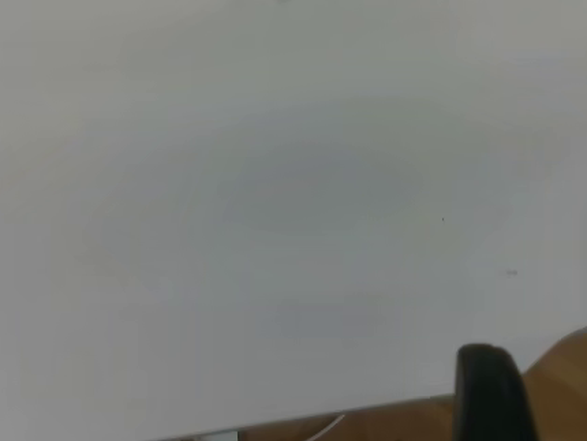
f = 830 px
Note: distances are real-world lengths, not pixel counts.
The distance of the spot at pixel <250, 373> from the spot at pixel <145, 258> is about 89 mm.
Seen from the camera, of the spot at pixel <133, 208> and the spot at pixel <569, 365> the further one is the spot at pixel <569, 365>.
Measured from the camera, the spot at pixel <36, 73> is 520 mm away.
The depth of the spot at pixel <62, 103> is 513 mm.
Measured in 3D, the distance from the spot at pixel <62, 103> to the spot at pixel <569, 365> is 985 mm.
